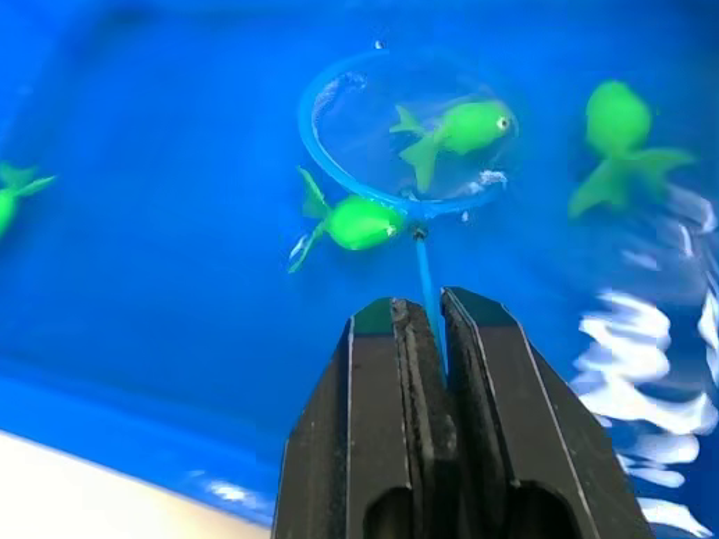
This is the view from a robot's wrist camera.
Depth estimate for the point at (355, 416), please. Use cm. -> around 6.3 centimetres
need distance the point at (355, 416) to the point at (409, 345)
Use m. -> around 0.015 metres
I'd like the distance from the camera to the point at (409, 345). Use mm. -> around 74 millimetres
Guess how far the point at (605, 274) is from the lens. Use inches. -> around 5.7 inches
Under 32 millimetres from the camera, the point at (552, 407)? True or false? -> false
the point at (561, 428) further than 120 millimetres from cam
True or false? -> false
